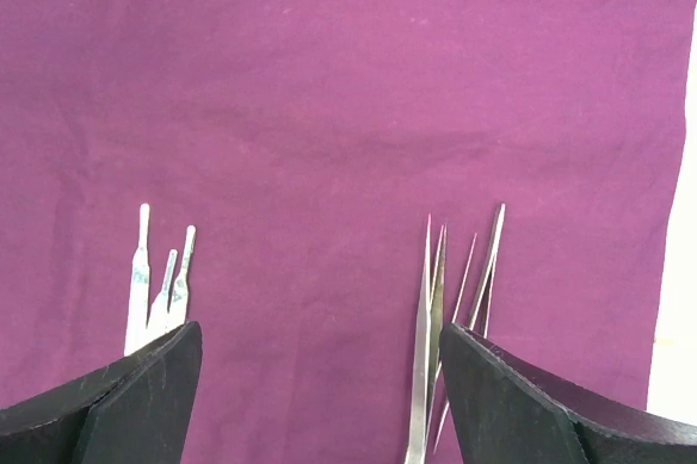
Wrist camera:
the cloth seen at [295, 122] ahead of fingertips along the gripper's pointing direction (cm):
14
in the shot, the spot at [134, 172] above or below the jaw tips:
above
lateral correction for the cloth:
left
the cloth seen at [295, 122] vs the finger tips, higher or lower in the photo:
higher
